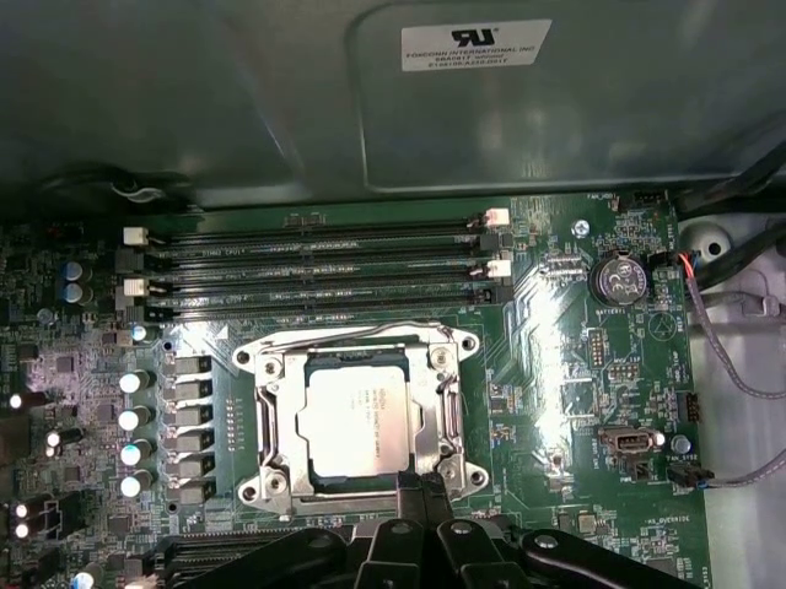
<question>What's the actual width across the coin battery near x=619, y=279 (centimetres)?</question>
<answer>2.4 centimetres</answer>
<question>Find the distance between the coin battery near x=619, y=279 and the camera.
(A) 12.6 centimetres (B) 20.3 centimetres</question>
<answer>B</answer>
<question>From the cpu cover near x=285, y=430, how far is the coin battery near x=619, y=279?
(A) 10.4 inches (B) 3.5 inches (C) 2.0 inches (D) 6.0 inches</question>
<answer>D</answer>
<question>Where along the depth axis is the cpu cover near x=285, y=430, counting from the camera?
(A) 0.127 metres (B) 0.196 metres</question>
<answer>B</answer>
